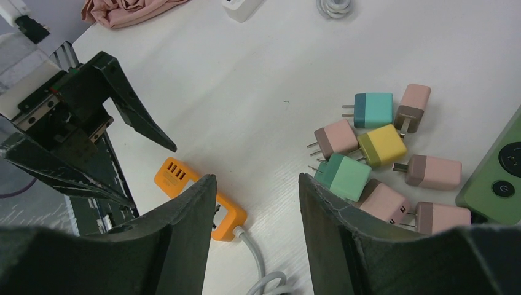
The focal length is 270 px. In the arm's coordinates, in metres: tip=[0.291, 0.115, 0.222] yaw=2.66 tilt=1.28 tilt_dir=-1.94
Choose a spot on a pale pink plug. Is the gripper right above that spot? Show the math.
Pale pink plug: at (438, 217)
Spot straight below the gripper: (316, 219)
Error right in the picture ≈ 0.127 m
Error up in the picture ≈ -0.007 m
Picture right, in the arm's axes = (cos(yaw), sin(yaw)) = (cos(2.66), sin(2.66)) = (-0.886, 0.463)
Picture up, in the arm's axes = (-sin(yaw), cos(yaw)) = (-0.463, -0.886)
Move = error right * picture right + error up * picture up = 0.127 * (-0.886, 0.463) + (-0.007) * (-0.463, -0.886) = (-0.109, 0.065) m
Goal = tip + move = (0.291, 0.115) + (-0.109, 0.065) = (0.182, 0.180) m
Distance to move = sqrt((-0.109)^2 + 0.065^2) = 0.127 m
Lined up (within 0.02 m)? 0.127 >= 0.02, so no
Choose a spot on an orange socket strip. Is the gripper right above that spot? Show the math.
Orange socket strip: at (176, 177)
Spot straight below the gripper: (316, 219)
Error right in the picture ≈ -0.201 m
Error up in the picture ≈ 0.065 m
Picture right, in the arm's axes = (cos(yaw), sin(yaw)) = (cos(2.66), sin(2.66)) = (-0.886, 0.463)
Picture up, in the arm's axes = (-sin(yaw), cos(yaw)) = (-0.463, -0.886)
Move = error right * picture right + error up * picture up = -0.201 * (-0.886, 0.463) + 0.065 * (-0.463, -0.886) = (0.148, -0.151) m
Goal = tip + move = (0.291, 0.115) + (0.148, -0.151) = (0.439, -0.036) m
Distance to move = sqrt(0.148^2 + (-0.151)^2) = 0.211 m
Lined up (within 0.02 m)? 0.211 >= 0.02, so no
